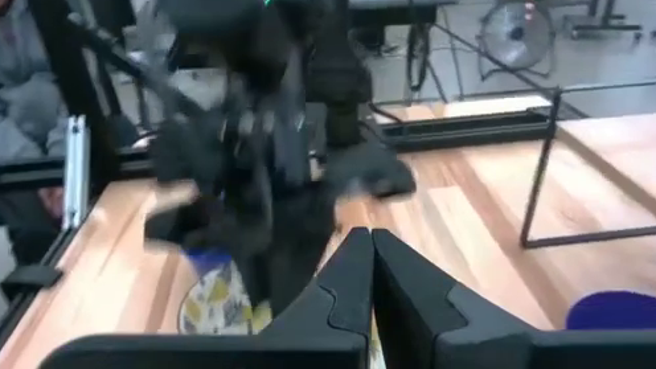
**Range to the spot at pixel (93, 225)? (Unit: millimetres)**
542 mm

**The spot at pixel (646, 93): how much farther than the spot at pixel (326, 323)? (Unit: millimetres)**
2898 mm

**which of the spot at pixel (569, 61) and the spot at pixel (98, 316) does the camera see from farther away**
The spot at pixel (569, 61)

